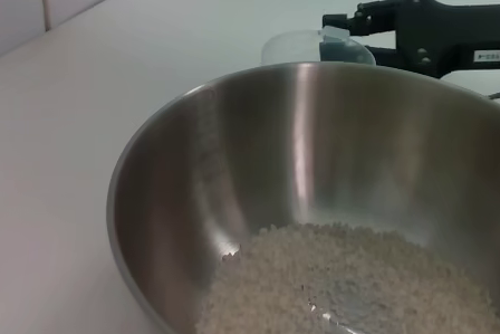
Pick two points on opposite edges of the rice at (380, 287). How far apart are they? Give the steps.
Real span ≈ 13.8 cm
Opposite edges: (211, 287), (479, 287)
Span in the image = 479 - 211 = 268 px
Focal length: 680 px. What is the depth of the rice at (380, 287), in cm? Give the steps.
Distance from the camera = focal length · real span / span in the image = 680 · 13.8 / 268 = 35.0 cm
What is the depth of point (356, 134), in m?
0.390
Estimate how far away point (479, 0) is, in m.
0.702
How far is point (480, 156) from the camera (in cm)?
36.5
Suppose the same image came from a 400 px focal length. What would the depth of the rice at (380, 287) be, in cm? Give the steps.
Distance from the camera = focal length · real span / span in the image = 400 · 13.8 / 268 = 20.6 cm
